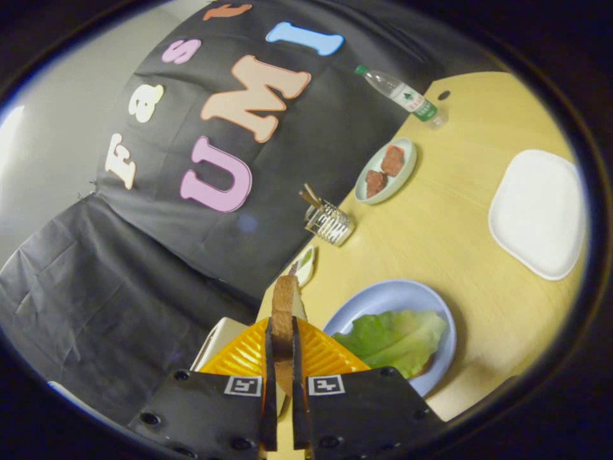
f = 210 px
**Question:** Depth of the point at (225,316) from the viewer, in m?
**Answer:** 0.84 metres

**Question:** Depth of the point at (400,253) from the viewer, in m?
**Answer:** 0.30 metres

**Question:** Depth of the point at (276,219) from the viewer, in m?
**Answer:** 0.86 metres

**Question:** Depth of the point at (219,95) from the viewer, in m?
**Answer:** 0.61 metres

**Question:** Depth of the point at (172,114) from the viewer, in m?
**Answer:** 0.64 metres

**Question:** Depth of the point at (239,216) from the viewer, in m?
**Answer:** 0.86 metres

